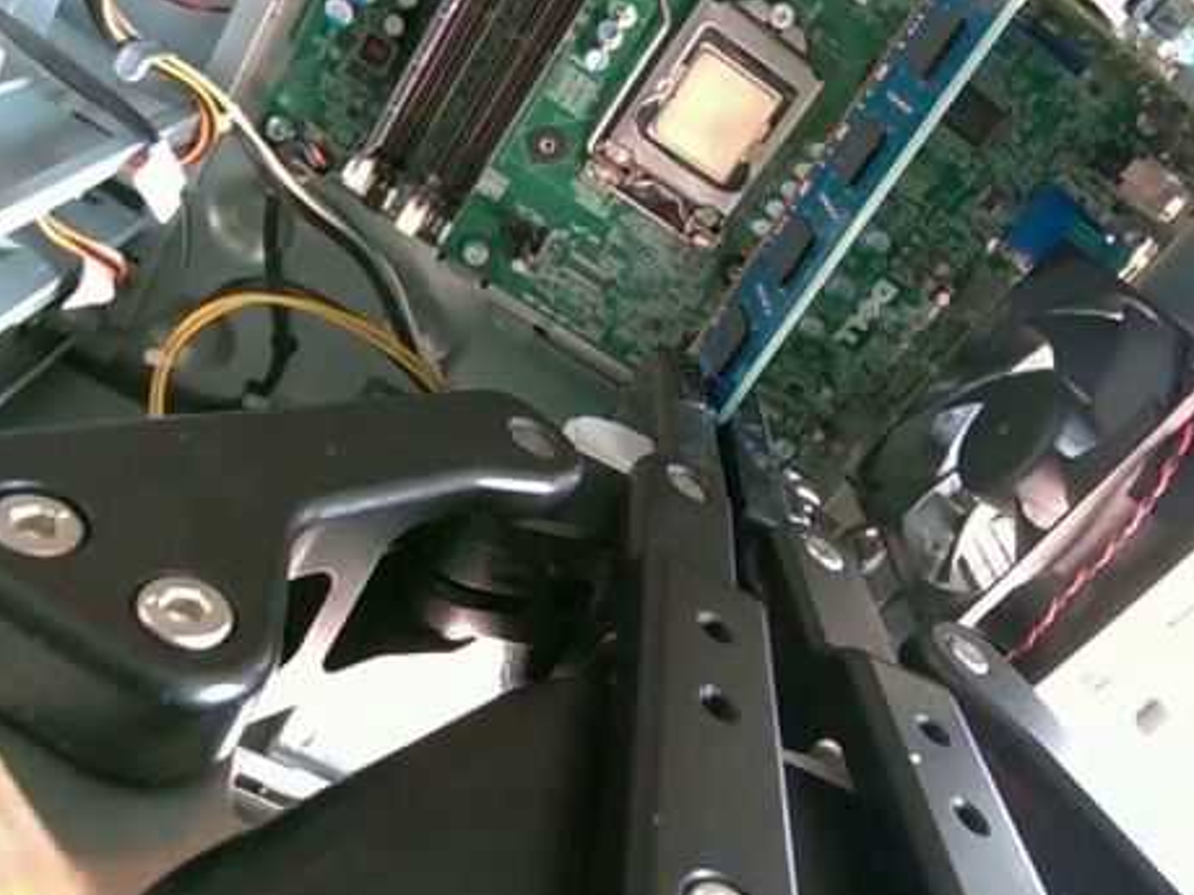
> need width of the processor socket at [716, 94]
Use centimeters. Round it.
5
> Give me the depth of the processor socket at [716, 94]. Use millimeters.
315
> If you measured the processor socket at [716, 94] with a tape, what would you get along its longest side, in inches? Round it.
3
